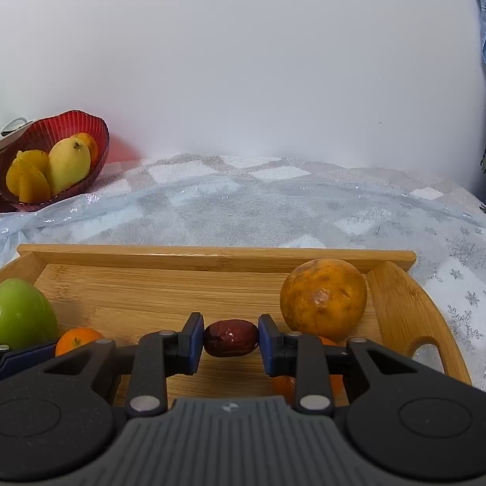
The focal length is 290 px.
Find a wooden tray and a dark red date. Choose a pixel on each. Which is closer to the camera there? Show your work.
Wooden tray: at (127, 292), depth ≈ 21.7 cm
Dark red date: at (229, 338), depth ≈ 12.3 cm
Comparison: 12.3 < 21.7
Closer: dark red date
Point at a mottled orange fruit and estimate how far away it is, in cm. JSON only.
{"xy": [324, 293], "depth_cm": 14.6}
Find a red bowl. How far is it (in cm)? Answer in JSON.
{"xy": [44, 133], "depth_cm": 44.0}
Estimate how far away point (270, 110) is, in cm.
45.5
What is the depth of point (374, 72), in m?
0.38
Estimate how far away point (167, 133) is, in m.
0.51
